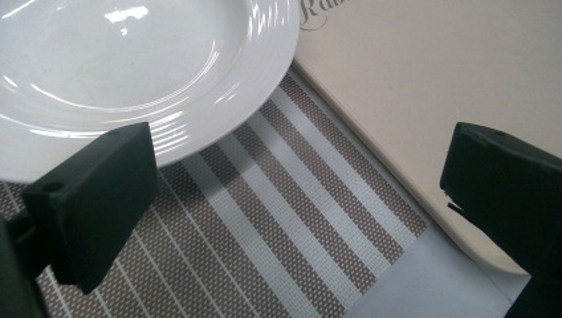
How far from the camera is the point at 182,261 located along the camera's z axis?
0.140 meters

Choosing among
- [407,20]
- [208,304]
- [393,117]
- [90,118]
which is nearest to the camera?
[208,304]

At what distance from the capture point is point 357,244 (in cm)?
15.4

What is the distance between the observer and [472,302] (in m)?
0.150

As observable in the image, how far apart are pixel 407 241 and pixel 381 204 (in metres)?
0.024

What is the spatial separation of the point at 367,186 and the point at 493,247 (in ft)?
0.245

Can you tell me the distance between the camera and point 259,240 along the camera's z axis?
148 millimetres

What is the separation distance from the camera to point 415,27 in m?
0.225

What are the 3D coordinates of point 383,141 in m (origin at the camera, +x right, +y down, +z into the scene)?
(0.064, -0.011, 0.179)

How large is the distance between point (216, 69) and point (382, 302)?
6.21 inches

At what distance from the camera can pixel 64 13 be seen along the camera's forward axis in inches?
7.06

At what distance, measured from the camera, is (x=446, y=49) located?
8.59 inches

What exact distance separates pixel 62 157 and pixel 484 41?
0.954 feet

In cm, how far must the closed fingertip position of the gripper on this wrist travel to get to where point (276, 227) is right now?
6.1

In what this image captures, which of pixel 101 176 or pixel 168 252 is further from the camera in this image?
pixel 168 252

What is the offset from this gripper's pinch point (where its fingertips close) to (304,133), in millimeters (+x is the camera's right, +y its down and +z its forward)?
(9, -11, 70)

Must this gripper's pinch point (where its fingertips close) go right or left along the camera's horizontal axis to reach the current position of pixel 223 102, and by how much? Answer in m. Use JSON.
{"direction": "left", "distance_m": 0.033}

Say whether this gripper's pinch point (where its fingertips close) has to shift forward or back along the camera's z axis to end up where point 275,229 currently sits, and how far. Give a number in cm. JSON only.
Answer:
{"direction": "forward", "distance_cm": 4.4}

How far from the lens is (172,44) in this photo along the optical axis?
183mm

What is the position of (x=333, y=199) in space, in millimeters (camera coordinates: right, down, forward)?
(29, 23, 163)

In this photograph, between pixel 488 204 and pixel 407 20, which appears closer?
pixel 488 204

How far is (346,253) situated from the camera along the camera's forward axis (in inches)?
5.97

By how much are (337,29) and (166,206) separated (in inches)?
6.70

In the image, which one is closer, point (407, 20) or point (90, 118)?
point (90, 118)

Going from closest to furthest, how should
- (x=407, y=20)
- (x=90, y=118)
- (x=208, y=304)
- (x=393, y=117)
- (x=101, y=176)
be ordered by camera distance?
(x=101, y=176) → (x=208, y=304) → (x=90, y=118) → (x=393, y=117) → (x=407, y=20)

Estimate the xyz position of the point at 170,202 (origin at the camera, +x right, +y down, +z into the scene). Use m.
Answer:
(-0.058, 0.022, 0.150)

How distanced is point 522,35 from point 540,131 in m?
0.095
